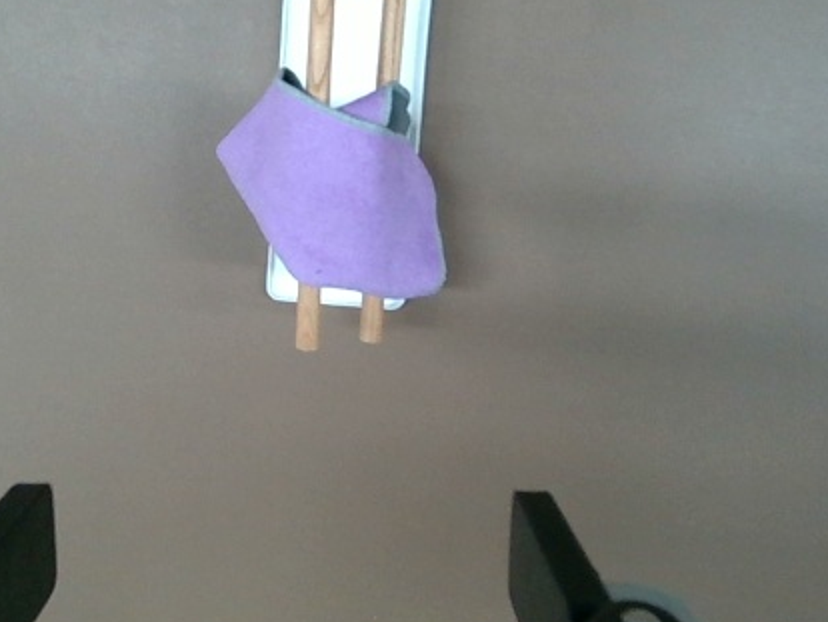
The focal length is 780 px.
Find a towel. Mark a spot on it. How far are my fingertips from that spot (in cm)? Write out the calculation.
Where the fingertips would meet: pixel (285, 533), depth ≈ 16.4 cm
Towel: pixel (335, 183), depth ≈ 44.7 cm
Forward = object depth − fingertip depth = 44.7 − 16.4 = 28.3 cm
Right of the fingertips ≈ 1.1 cm
Down from the fingertips ≈ -9.5 cm
Distance = √(forward² + right² + down²) = √(28.3² + 1.1² + (-9.5)²) = 29.9 cm
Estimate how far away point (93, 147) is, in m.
0.592
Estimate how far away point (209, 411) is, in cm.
61.7
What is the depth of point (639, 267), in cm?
58.2
